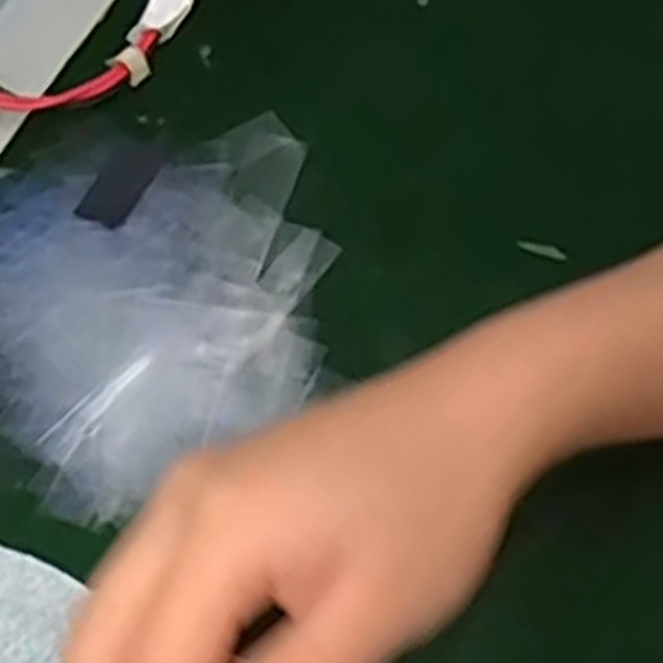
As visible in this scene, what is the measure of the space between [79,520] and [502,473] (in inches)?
5.36

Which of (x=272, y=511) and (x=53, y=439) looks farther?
(x=53, y=439)

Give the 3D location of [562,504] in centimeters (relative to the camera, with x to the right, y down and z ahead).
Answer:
(6.7, 5.0, 31.0)

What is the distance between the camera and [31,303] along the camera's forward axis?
346 millimetres

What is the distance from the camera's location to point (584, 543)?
0.304 metres

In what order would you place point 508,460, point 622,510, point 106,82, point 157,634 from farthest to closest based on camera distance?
point 106,82 → point 622,510 → point 508,460 → point 157,634

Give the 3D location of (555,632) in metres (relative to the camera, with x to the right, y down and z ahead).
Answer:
(0.061, 0.083, 0.292)

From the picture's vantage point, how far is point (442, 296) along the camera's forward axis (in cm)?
34.3

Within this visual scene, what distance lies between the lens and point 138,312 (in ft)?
1.120

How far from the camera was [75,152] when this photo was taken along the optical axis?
380 millimetres

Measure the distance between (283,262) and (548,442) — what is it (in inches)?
5.25

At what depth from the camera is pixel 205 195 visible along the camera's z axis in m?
0.367

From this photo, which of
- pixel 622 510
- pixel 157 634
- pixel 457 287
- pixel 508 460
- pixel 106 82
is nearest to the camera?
pixel 157 634

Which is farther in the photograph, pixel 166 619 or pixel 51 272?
pixel 51 272

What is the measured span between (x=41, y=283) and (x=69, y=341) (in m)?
0.026

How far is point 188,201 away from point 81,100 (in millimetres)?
58

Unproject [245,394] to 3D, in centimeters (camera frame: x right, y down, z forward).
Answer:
(-2.7, 1.9, 32.7)

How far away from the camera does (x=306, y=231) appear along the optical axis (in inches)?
14.05

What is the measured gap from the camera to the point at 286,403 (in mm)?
326

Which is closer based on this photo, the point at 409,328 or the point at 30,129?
the point at 409,328

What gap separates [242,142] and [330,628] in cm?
20.8

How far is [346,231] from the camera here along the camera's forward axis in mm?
360

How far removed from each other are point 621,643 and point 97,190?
8.81 inches
